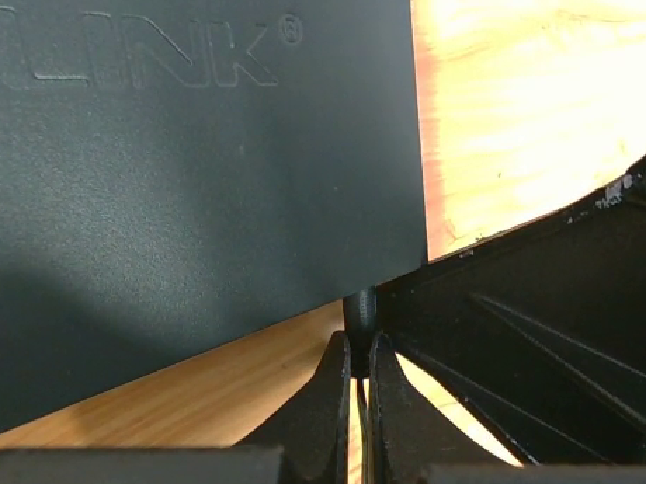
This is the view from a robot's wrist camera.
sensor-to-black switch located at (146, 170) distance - 0.09 meters.
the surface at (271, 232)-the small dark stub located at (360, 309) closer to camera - The surface at (271, 232).
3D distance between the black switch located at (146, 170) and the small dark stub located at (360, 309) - 0.07 meters.
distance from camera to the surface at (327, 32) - 0.11 meters.
